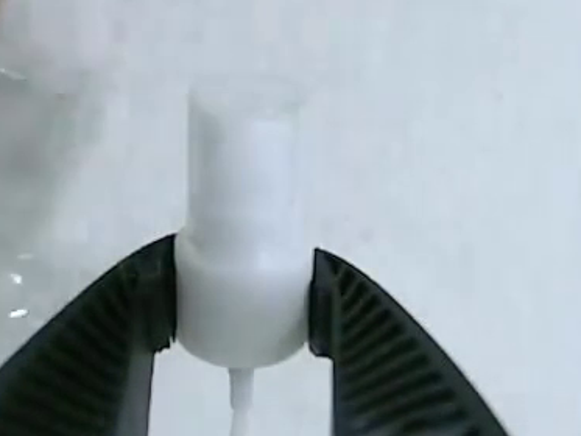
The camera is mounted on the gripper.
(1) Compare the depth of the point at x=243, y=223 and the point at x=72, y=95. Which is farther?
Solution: The point at x=72, y=95.
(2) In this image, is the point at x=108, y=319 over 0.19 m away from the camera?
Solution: Nope.
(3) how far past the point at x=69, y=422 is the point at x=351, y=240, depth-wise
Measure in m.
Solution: About 0.158 m.
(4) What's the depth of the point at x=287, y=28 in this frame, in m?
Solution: About 0.239 m.
